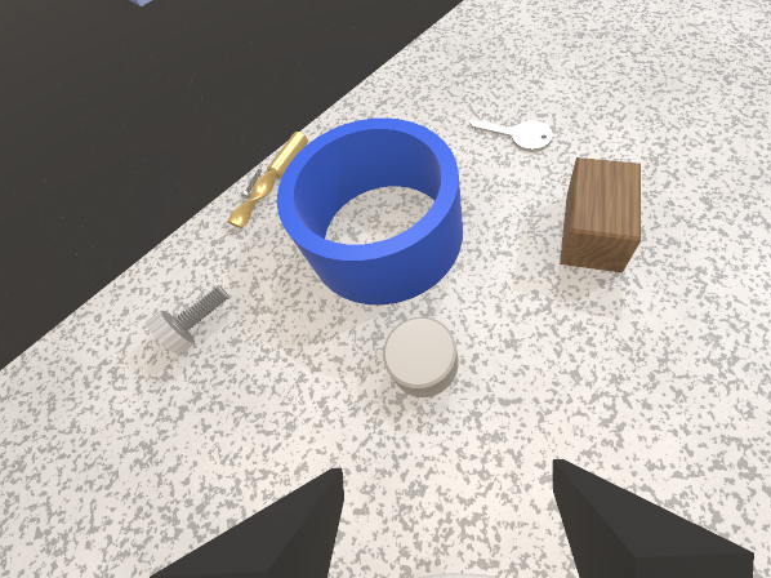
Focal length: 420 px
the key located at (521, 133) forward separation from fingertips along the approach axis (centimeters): 16.4
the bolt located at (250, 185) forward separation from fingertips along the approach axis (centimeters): 15.9
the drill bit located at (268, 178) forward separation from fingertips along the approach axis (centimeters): 15.5
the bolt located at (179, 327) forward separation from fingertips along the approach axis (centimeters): 8.8
